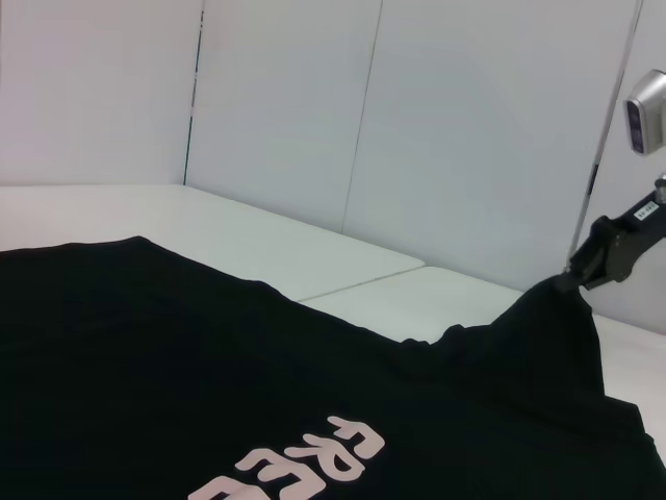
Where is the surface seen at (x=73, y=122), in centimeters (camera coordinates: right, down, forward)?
(-41.4, -21.7, 105.0)

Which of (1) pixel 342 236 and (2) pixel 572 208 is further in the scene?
(1) pixel 342 236

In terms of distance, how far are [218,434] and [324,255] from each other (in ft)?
1.727

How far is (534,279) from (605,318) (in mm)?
106

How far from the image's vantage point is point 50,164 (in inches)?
40.89

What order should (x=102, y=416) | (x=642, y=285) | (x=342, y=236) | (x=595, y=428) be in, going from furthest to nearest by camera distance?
1. (x=342, y=236)
2. (x=642, y=285)
3. (x=595, y=428)
4. (x=102, y=416)

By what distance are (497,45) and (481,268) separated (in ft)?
1.066

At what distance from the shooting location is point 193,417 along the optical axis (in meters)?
0.437

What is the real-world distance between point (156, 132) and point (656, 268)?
85.9 cm

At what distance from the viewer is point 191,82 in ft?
3.999

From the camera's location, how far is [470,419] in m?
0.500

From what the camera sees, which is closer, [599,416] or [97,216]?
[599,416]

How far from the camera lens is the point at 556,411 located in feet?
1.731

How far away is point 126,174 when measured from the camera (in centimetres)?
115.8

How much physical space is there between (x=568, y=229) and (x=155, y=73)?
75.4 centimetres

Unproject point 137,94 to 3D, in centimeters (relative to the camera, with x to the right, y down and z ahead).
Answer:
(-33.3, -28.4, 113.1)

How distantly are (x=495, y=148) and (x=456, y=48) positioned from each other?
16.1 centimetres

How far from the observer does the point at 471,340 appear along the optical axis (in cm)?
63.1

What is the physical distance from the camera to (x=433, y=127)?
0.983 m

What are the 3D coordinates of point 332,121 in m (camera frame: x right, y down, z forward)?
(0.011, -0.226, 1.079)

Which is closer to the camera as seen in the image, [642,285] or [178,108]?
[642,285]

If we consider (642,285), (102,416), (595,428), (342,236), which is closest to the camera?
(102,416)

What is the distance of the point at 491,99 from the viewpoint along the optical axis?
36.54 inches
